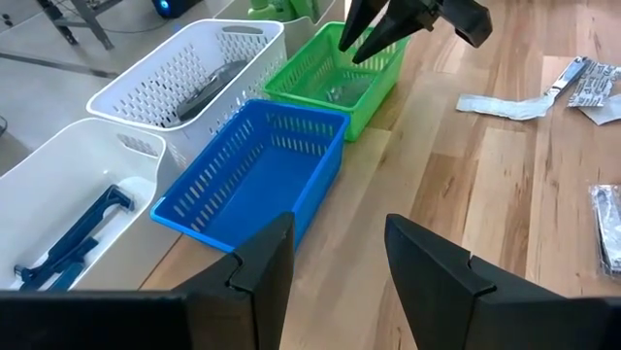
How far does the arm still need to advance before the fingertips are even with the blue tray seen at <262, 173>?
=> Approximately 209mm
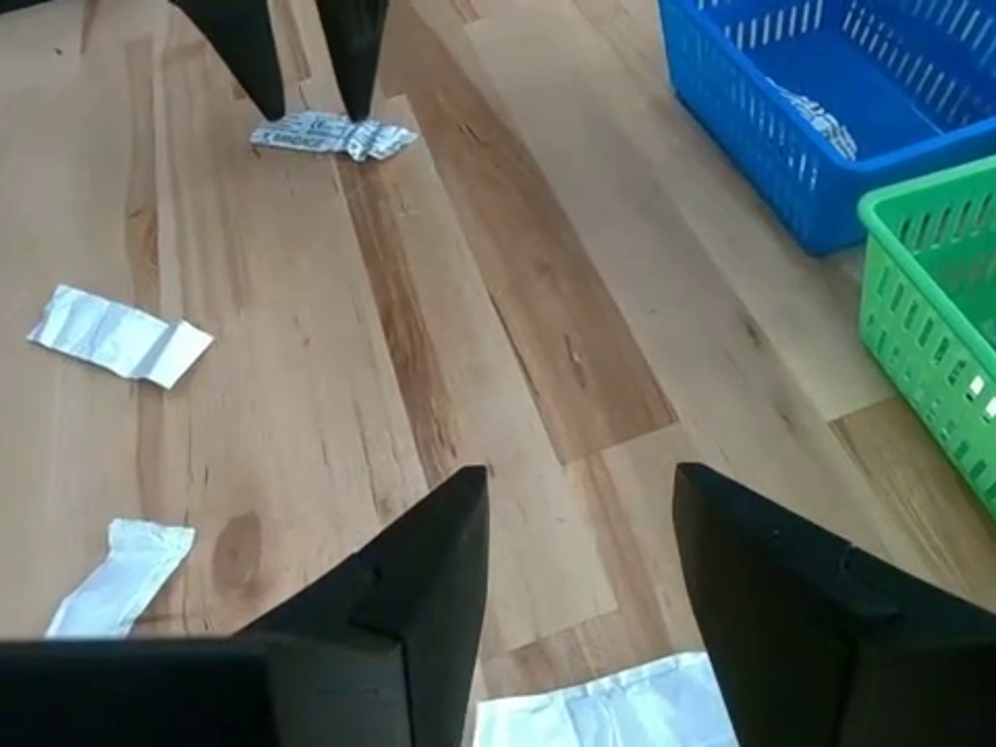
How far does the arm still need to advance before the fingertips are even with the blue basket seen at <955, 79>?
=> Approximately 209mm
